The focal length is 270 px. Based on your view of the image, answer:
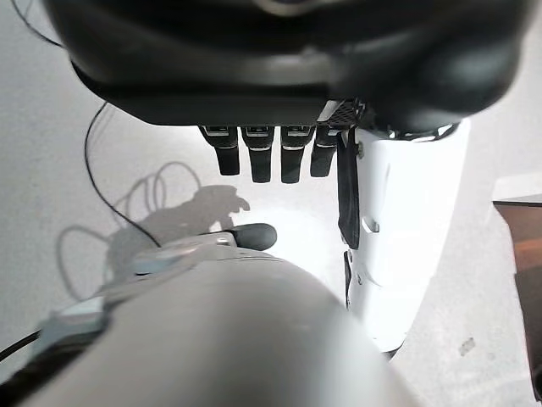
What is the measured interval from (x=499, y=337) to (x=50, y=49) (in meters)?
1.092

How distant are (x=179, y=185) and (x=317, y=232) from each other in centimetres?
28.8

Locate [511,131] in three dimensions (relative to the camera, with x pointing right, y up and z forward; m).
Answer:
(0.534, 0.155, 0.631)

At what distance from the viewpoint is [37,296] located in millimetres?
487

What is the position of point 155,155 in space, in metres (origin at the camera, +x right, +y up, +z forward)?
(-0.236, 0.083, 0.527)

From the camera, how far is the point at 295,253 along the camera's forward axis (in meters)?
0.550

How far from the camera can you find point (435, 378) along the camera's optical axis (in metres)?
0.580

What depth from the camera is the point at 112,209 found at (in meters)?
0.513

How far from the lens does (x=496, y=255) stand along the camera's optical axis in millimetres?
613

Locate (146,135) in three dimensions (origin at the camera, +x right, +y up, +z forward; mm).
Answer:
(-253, 122, 528)

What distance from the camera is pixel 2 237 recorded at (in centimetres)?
48.3

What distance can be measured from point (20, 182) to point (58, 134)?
0.355 ft

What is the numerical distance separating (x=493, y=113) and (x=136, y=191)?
2.577ft

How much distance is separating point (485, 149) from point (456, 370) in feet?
1.594

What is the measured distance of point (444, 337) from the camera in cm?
58.7

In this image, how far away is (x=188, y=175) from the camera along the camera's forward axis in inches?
20.99

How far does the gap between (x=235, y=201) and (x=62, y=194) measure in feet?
1.031

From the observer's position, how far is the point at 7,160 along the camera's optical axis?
0.491 m
